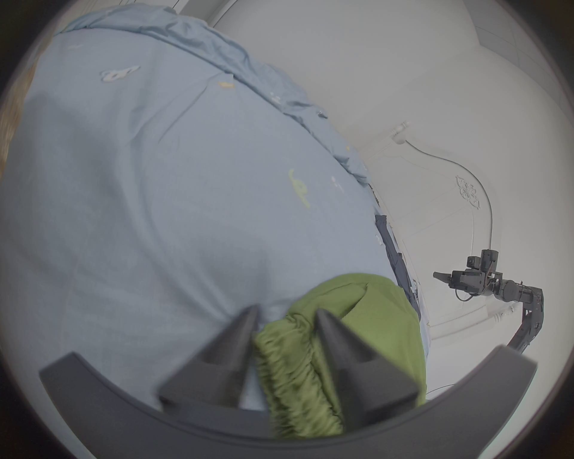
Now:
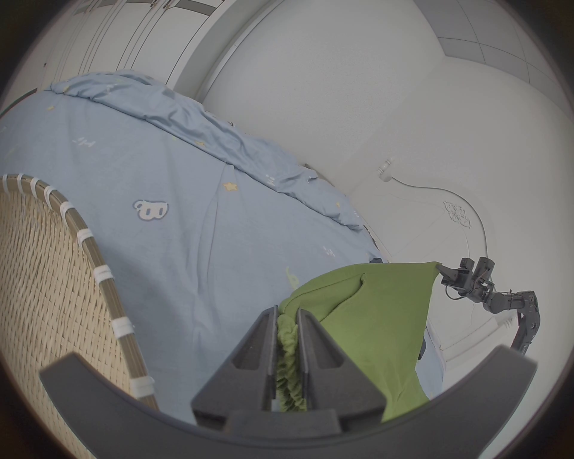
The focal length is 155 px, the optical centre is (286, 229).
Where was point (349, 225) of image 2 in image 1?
[356, 175]
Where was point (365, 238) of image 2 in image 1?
[370, 194]
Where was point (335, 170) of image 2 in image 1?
[344, 126]
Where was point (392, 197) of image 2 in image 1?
[403, 161]
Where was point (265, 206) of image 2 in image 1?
[266, 113]
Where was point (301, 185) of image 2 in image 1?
[310, 114]
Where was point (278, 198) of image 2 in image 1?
[282, 116]
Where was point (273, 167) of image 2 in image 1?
[280, 87]
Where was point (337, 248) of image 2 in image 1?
[346, 188]
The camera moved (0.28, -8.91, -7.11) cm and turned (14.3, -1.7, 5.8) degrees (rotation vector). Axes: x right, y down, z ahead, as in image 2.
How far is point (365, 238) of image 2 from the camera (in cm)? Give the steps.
Match in image 1: (370, 194)
Lens distortion: too large to triangulate
Estimated depth ≈ 88.8 cm
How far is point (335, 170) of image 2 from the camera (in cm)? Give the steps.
Match in image 1: (344, 126)
Lens distortion: too large to triangulate
Estimated depth ≈ 168.2 cm
